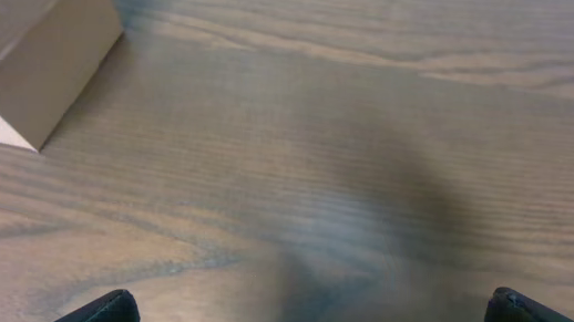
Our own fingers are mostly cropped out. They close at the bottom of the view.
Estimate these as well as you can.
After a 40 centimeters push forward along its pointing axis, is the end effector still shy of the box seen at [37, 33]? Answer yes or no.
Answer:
no
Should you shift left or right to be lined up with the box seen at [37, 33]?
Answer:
left
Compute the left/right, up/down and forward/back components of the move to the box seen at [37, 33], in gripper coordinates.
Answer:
17.2 centimeters to the left; 6.6 centimeters up; 17.2 centimeters forward
